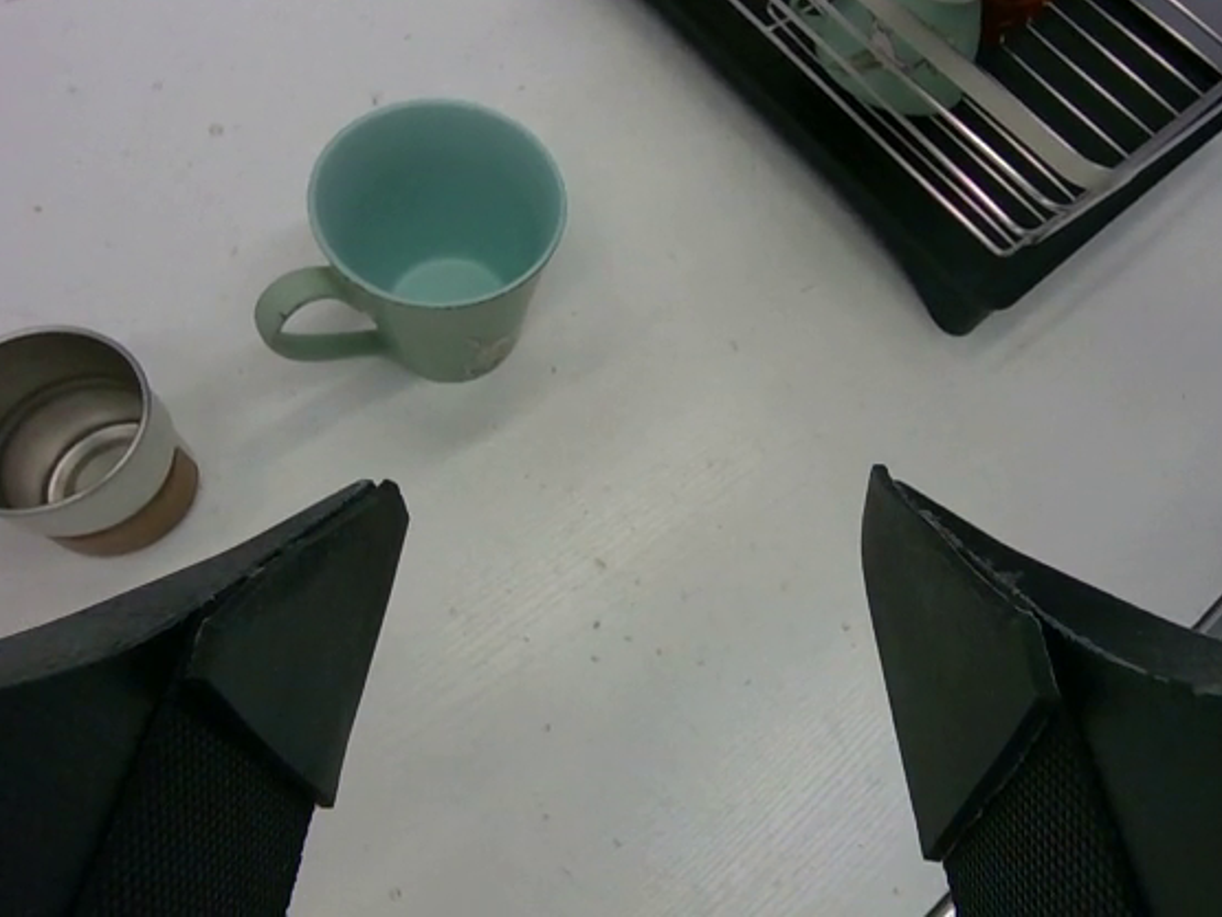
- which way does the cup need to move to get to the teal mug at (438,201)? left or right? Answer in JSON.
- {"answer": "right"}
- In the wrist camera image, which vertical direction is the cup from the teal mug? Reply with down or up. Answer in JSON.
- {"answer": "down"}
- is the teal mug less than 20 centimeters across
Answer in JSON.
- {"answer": true}
